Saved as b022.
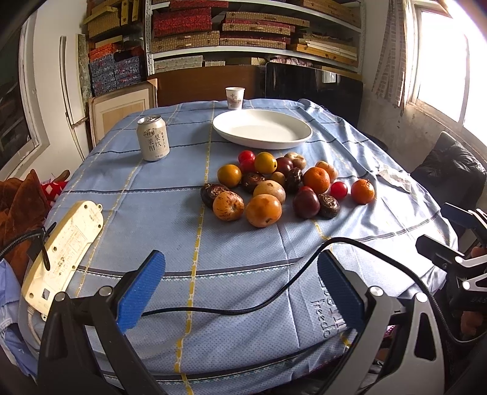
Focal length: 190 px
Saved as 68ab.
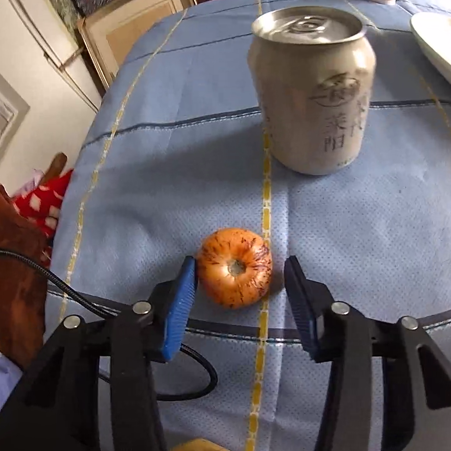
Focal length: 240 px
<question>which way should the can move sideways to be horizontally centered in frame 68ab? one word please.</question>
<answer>left</answer>
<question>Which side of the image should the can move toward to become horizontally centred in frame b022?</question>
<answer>right</answer>
